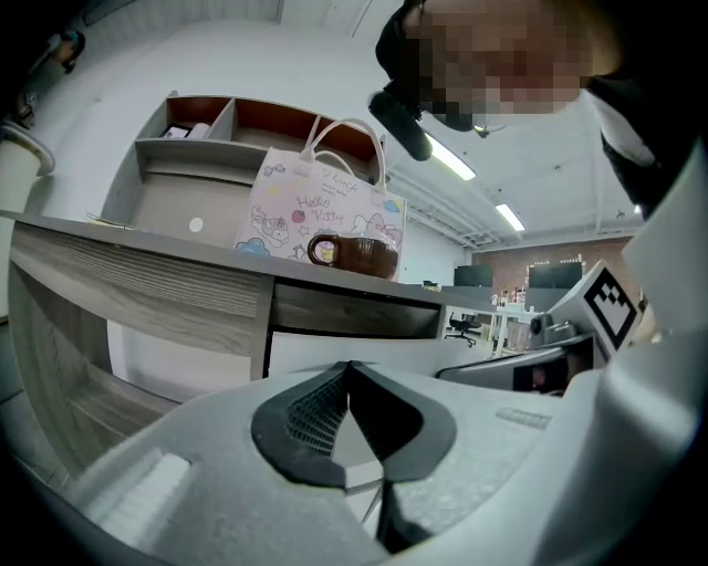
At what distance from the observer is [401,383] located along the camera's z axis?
79mm

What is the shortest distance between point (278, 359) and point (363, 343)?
0.062 metres

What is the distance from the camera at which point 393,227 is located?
393 millimetres

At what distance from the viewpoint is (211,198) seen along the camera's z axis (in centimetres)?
41.7

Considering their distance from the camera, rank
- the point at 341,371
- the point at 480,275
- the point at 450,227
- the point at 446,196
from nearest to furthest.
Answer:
the point at 341,371 < the point at 480,275 < the point at 446,196 < the point at 450,227

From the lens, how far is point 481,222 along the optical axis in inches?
152.39

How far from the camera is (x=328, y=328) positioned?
177mm

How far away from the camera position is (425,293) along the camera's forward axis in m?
0.144

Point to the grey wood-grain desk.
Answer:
(145, 281)

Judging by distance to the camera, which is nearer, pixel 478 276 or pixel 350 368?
pixel 350 368

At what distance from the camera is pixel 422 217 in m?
4.184

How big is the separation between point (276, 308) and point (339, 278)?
80mm

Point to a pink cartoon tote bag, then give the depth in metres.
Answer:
(322, 210), 0.318 metres

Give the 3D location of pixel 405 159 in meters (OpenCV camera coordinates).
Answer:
(0.870, -2.096, 2.436)

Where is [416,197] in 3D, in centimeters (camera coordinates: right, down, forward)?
(144.8, -197.7, 355.0)

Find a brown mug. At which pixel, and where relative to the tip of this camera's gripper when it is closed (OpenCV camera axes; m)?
(357, 255), offset (-0.004, -0.086, 0.103)

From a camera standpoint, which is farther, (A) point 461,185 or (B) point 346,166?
(A) point 461,185

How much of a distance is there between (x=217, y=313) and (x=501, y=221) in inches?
215.47

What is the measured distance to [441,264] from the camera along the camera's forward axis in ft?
15.995

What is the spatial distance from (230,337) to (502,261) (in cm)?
682.0
